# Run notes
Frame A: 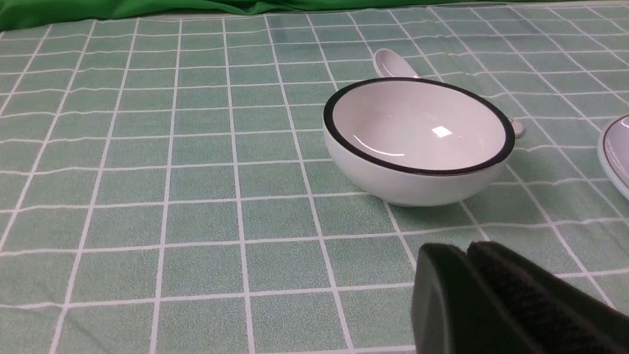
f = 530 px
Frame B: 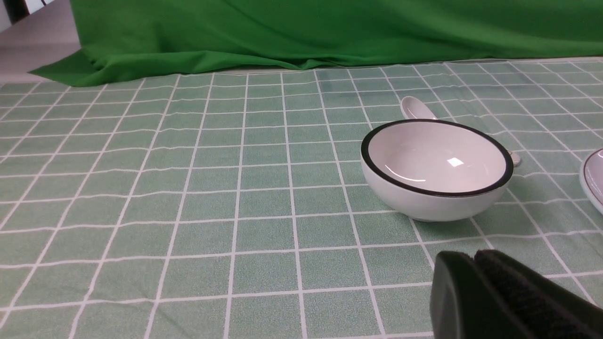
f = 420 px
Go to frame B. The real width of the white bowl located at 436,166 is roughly eleven centimetres.
